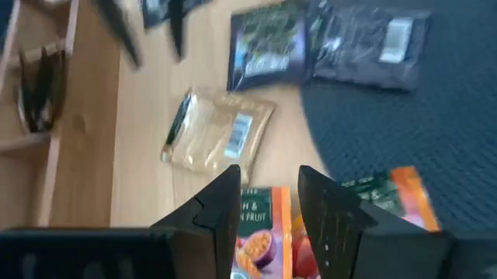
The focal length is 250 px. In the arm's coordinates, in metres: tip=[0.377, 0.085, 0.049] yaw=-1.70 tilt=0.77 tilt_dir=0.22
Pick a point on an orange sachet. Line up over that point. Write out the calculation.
Orange sachet: at (260, 233)
Where the gripper would land: (289, 195)
Gap right in the image ≈ -0.018 m
Gap up in the image ≈ -0.023 m
Image right, in the arm's axes = (cos(yaw), sin(yaw)) = (cos(-1.70), sin(-1.70)) = (-0.129, -0.992)
Image up, in the arm's axes = (-sin(yaw), cos(yaw)) = (0.992, -0.129)
Move = gap right · image right + gap up · image up = -0.018 · (-0.129, -0.992) + (-0.023) · (0.992, -0.129) = (-0.020, 0.021) m
Goal = tip + move = (0.377, 0.085) + (-0.020, 0.021) = (0.357, 0.106) m
Distance to move = √((-0.020)² + 0.021²) = 0.029 m
Lined up before moving (within 0.02 m)? 0.029 ≥ 0.02, so no
